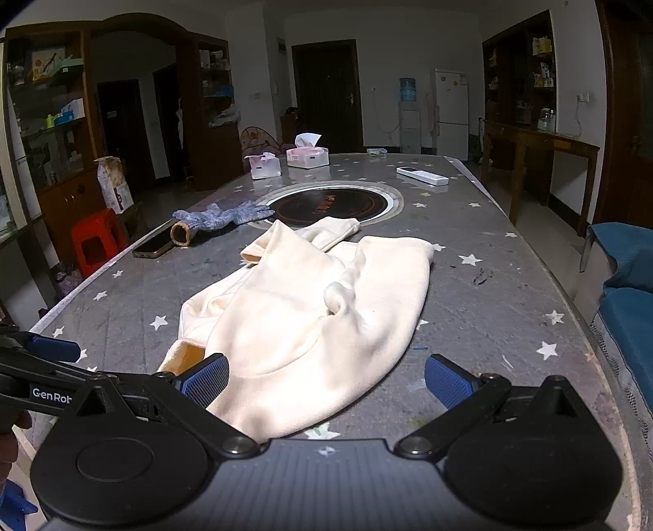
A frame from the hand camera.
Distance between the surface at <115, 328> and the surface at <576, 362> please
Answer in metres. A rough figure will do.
The distance is about 0.47 m.

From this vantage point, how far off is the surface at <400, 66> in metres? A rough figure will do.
3.73 m from the camera.

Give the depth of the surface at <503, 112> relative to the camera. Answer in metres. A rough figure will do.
It's 3.30 m away.

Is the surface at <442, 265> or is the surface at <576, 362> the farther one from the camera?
It's the surface at <442, 265>.

